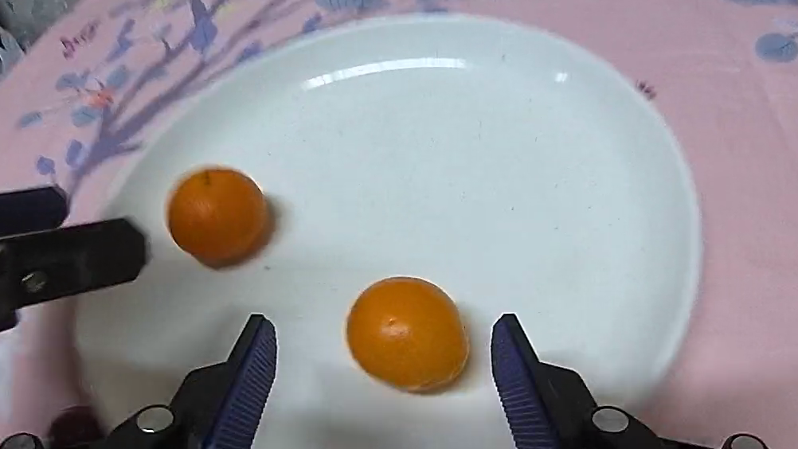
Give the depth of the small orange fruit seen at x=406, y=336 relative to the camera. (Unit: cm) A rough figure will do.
Along the camera's viewing axis, the small orange fruit seen at x=406, y=336 is 13 cm out.
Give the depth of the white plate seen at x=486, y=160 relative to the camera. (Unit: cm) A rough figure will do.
Along the camera's viewing axis, the white plate seen at x=486, y=160 is 22 cm out.
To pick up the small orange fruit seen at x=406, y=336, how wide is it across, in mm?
A gripper closing on the small orange fruit seen at x=406, y=336 needs an opening of about 38 mm.
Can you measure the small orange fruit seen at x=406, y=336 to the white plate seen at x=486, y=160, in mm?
distance from the small orange fruit seen at x=406, y=336 to the white plate seen at x=486, y=160 is roughly 107 mm
